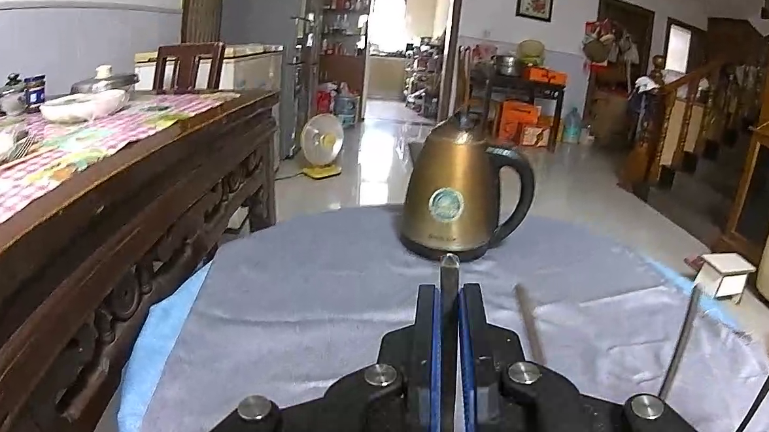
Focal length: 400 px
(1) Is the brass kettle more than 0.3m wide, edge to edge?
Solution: No.
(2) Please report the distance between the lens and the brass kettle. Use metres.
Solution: Approx. 0.619m.
